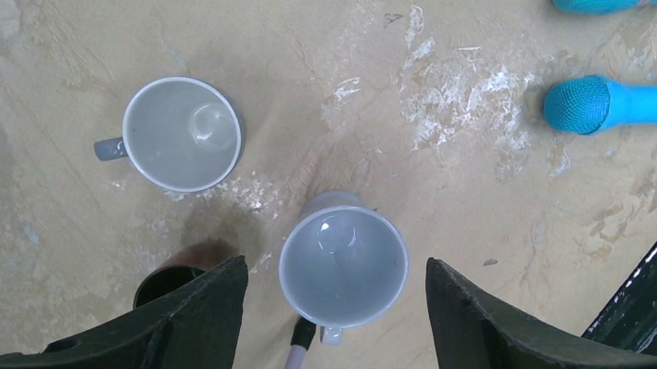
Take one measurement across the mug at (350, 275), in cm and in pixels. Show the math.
Actual size ~ 8.8 cm
Opposite edges: (300, 215), (383, 314)
Apparent size = sqrt((383 - 300)**2 + (314 - 215)**2) = 129 px
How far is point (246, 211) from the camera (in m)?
0.340
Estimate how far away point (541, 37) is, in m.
0.338
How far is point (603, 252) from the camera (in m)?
0.396
